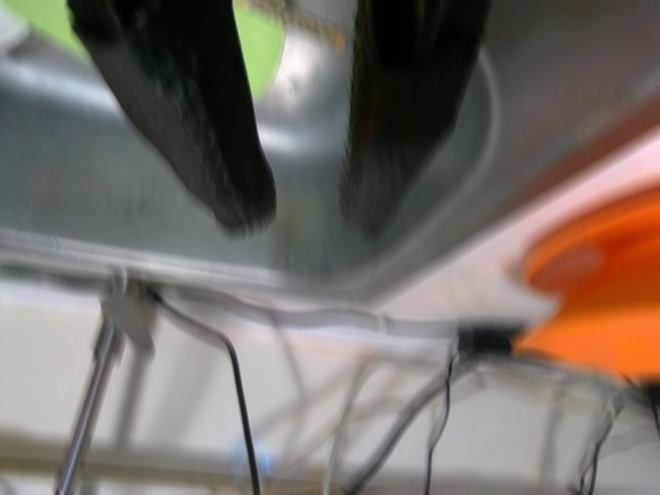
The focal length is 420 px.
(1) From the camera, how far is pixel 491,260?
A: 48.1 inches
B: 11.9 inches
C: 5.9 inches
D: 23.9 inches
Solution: B
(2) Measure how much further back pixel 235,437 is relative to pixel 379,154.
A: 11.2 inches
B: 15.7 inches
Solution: B
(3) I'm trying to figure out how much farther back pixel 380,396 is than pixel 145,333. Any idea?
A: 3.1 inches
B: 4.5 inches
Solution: B
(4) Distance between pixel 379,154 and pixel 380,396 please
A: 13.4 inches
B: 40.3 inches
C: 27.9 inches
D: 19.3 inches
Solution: D
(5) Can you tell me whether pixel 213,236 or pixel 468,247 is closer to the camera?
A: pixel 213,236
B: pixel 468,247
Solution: B
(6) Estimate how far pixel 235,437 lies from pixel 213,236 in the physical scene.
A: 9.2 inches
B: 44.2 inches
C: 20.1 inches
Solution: A
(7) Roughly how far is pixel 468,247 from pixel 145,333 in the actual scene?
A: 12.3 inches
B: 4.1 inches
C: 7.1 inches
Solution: A
